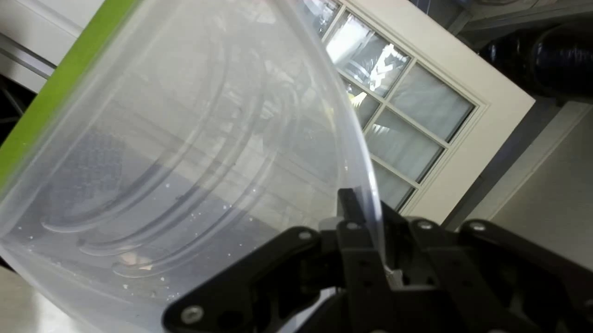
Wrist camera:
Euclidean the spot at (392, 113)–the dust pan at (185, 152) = 1157 mm.
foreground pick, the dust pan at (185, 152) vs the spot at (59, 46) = The dust pan at (185, 152).
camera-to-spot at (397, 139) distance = 1282 mm.
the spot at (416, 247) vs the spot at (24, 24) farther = The spot at (24, 24).
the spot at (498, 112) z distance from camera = 1261 mm.
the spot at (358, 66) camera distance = 1200 mm.
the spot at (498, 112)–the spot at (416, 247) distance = 1372 mm.
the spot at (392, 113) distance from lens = 1250 mm.
